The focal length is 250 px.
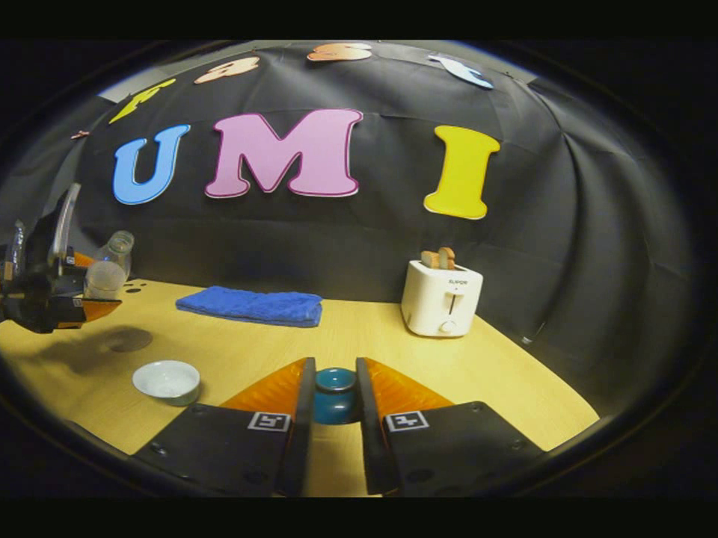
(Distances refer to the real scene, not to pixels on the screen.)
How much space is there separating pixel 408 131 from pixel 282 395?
25.10 inches

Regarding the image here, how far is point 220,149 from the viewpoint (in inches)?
18.98

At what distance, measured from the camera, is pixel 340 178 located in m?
0.53

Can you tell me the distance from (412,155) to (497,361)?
54.1cm

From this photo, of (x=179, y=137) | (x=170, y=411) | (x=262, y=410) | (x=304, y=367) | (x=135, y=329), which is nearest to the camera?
(x=262, y=410)

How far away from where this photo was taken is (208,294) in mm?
532

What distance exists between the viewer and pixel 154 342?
28.7 centimetres

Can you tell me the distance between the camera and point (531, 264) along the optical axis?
58.2 cm

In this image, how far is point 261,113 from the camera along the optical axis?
1.545 feet

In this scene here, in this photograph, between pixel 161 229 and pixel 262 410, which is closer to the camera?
pixel 262 410

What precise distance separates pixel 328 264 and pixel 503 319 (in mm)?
570

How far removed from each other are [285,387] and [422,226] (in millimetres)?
549

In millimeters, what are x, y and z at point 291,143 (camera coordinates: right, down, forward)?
(-157, -355, 496)

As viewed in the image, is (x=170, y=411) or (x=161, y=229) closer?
(x=170, y=411)

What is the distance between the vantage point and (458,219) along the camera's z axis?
564 mm

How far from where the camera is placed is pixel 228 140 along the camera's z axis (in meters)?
0.48

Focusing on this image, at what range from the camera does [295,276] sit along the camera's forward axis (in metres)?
0.61

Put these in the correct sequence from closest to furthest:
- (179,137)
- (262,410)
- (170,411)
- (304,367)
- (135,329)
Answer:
(262,410) < (304,367) < (170,411) < (135,329) < (179,137)

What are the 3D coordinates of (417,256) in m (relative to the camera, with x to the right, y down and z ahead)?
(0.153, -0.037, 0.607)

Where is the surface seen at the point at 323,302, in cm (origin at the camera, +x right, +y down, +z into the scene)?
(-9.4, 10.1, 62.6)

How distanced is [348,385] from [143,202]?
2.617 feet

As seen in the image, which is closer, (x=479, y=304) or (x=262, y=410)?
(x=262, y=410)

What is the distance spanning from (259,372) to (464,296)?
372 millimetres
